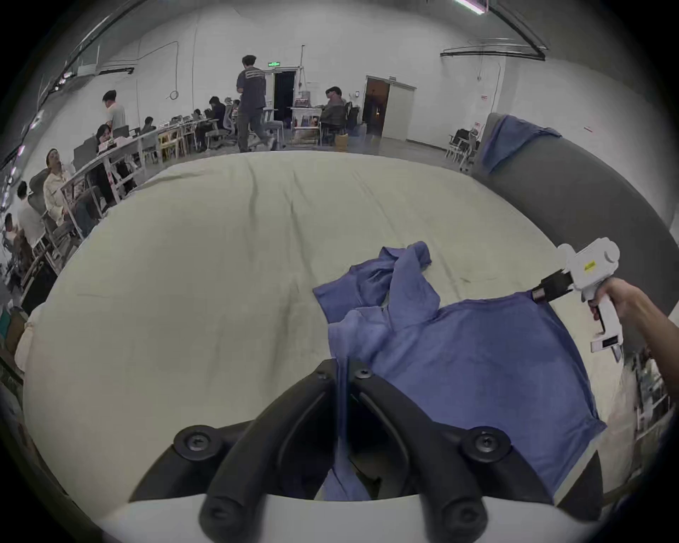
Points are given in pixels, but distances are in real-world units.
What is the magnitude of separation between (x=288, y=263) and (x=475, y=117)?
8719 millimetres

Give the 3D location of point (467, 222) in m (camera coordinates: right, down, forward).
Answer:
(0.385, -0.150, 0.520)

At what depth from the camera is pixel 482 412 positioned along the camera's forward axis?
0.460 ft

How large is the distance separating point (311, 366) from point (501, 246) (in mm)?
584

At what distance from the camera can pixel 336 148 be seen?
3.25 metres

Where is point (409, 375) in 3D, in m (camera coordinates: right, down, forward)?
(0.066, 0.099, 0.170)

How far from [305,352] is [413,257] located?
21.9 cm

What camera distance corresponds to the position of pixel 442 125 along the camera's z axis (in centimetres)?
541.5

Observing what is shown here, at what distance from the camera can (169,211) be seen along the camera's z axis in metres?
0.42

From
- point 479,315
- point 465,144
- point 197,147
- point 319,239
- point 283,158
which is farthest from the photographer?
point 465,144

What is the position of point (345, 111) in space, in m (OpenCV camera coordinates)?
(0.111, -3.073, 3.057)

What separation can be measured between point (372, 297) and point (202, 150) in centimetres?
501.7

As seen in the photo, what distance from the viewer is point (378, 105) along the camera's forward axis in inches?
194.16

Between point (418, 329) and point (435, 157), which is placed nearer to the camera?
point (418, 329)

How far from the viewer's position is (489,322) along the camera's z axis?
0.872ft

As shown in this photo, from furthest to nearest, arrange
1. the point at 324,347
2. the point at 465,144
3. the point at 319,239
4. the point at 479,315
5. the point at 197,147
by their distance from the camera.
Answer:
the point at 465,144 → the point at 197,147 → the point at 319,239 → the point at 479,315 → the point at 324,347

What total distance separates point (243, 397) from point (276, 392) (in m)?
0.04

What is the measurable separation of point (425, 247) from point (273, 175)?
0.54 meters

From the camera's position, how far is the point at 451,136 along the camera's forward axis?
4.92m

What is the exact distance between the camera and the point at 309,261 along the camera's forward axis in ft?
1.08

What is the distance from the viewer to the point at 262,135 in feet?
9.23

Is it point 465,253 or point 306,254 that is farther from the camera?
point 465,253

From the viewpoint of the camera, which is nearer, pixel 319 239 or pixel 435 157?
pixel 319 239
